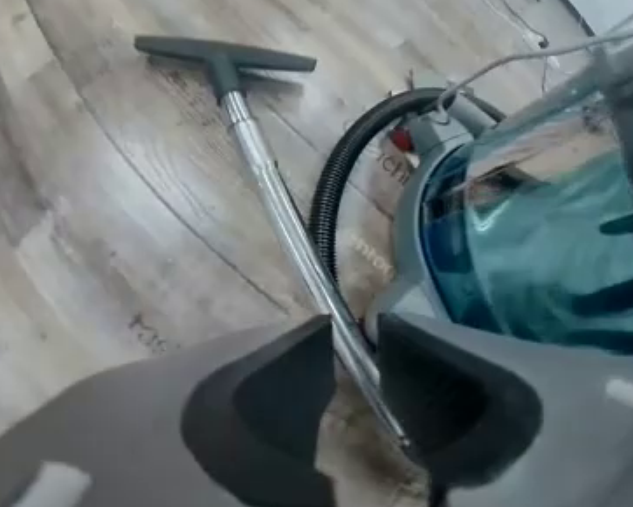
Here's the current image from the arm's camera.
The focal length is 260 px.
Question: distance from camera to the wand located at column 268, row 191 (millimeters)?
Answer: 285

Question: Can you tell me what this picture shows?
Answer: A two-fingered gripper reaches towards the metal tube of a vacuum cleaner, whose see-through teal body and ribbed hose sit on a wood-patterned floor.

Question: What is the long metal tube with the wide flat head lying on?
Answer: It is lying on the wood-patterned floor.

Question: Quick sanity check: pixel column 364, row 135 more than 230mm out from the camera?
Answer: Yep

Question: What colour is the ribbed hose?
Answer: The ribbed hose is black.

